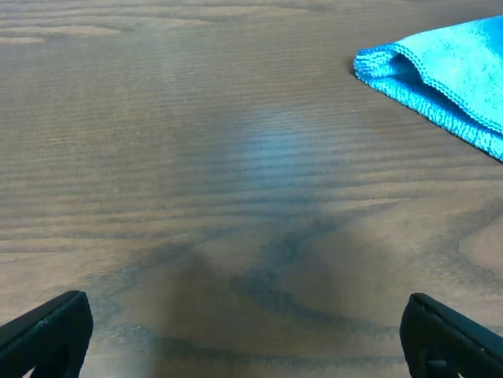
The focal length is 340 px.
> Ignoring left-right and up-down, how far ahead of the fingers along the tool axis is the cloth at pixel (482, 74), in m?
0.182m
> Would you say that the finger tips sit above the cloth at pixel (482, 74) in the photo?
no
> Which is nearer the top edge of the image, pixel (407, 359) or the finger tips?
the finger tips
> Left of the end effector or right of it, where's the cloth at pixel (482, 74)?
right
